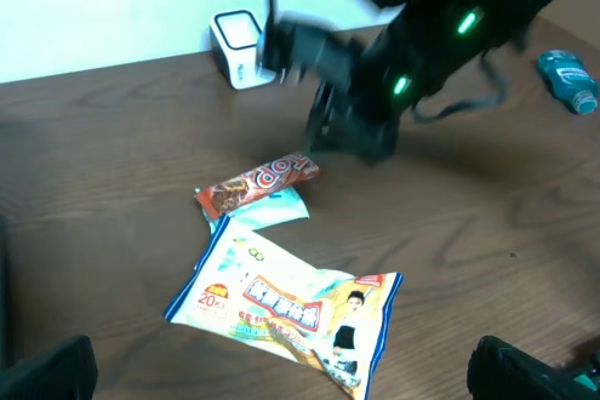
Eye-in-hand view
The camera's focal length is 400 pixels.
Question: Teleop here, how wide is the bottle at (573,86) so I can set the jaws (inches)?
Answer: roughly 2.9 inches

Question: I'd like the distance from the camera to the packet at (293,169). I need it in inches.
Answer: roughly 22.0 inches

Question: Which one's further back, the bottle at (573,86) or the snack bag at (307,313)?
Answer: the bottle

